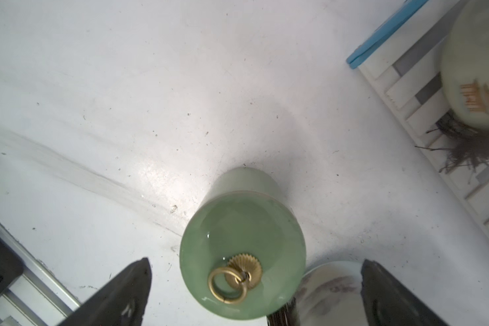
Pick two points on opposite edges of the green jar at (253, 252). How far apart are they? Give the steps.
Real span: about 7.3 cm
Edge pixels: (194, 215), (300, 281)
Span in pixels = sqrt((300 - 194)^2 + (281 - 215)^2) = 125 px
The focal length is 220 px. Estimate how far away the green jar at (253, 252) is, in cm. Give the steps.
Depth = focal length * real span / span in pixels = 220 * 7.3 / 125 = 12.8 cm
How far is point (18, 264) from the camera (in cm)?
21.9
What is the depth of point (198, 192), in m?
0.218
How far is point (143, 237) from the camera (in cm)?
22.1
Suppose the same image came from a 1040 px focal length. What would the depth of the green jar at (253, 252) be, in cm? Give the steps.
Depth = focal length * real span / span in pixels = 1040 * 7.3 / 125 = 60.7 cm
